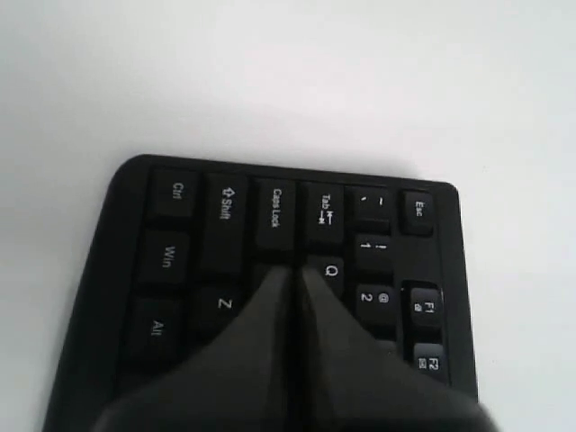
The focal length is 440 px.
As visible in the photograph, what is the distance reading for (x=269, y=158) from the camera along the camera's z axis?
19.8 centimetres

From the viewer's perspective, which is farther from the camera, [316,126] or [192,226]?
[316,126]

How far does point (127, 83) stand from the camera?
0.198m

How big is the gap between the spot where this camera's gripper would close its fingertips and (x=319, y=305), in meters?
0.031

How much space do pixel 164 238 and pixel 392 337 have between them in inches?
3.51

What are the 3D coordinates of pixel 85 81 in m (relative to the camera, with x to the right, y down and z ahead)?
(-0.087, -0.051, 0.194)

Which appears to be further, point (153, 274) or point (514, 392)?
point (514, 392)

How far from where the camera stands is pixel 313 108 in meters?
0.211

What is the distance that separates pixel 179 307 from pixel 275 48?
13.3 centimetres

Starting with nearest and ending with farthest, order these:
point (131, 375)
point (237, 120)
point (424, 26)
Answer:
point (131, 375) < point (237, 120) < point (424, 26)

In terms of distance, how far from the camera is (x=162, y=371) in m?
0.146

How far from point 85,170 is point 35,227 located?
28 millimetres

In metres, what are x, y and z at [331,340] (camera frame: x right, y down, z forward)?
(0.008, 0.025, 0.078)

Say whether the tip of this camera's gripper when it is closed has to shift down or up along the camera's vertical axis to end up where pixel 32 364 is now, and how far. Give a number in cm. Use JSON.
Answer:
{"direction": "down", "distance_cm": 2.4}

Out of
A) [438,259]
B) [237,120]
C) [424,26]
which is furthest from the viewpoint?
[424,26]

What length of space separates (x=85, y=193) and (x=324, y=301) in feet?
0.406

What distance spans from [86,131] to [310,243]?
105 mm

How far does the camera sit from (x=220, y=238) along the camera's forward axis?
161 mm

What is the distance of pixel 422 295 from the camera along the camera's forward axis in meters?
0.164

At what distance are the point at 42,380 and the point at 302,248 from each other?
0.330 ft

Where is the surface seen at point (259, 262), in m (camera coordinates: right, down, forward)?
(-0.010, 0.024, 0.162)

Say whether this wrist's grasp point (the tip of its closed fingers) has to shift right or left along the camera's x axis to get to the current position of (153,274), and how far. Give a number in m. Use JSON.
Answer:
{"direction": "left", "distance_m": 0.048}

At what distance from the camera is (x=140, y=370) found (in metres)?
0.145

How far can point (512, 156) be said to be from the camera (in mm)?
222

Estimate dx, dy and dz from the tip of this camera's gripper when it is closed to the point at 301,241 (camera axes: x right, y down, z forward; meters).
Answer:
(0.004, -0.017, 0.047)

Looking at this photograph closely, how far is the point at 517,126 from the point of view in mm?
229

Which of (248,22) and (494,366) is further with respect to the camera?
(248,22)
